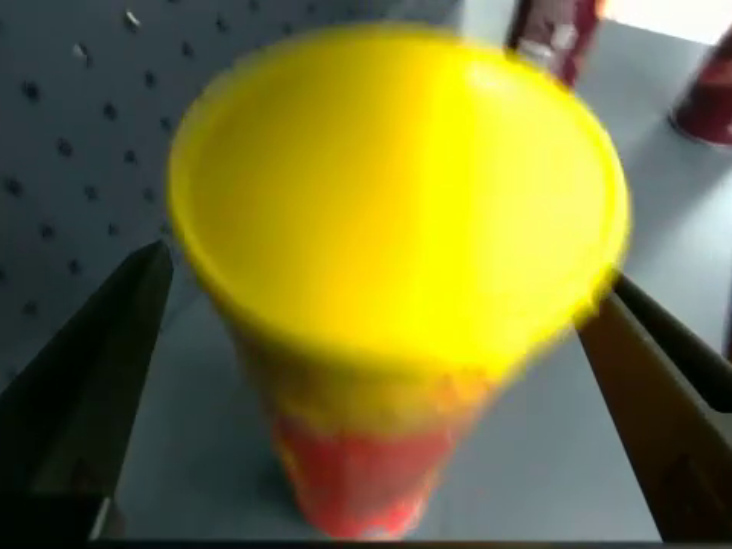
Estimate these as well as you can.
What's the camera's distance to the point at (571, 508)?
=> approx. 23.7 cm
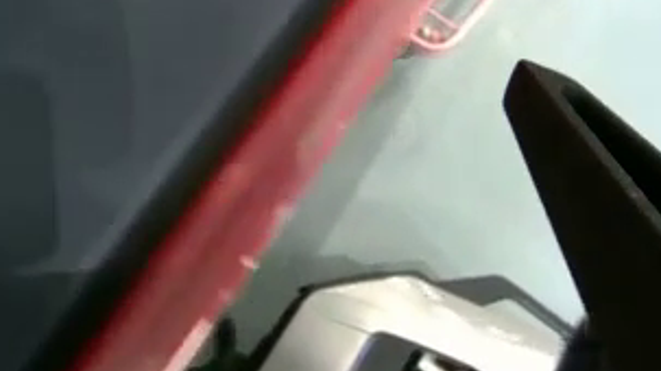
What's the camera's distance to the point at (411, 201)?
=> approx. 123.0 cm
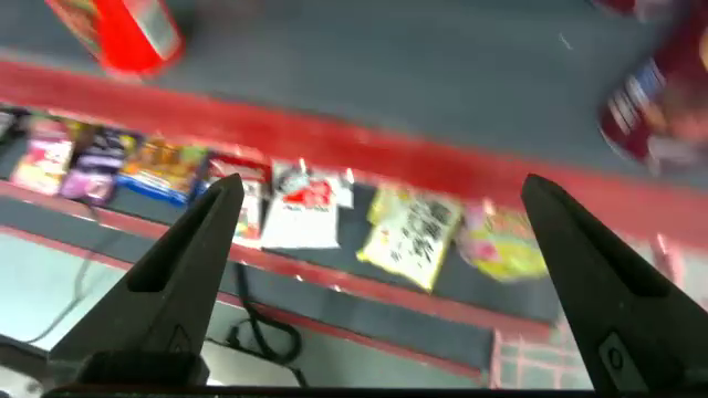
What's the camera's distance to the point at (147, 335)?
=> approx. 6.7 cm
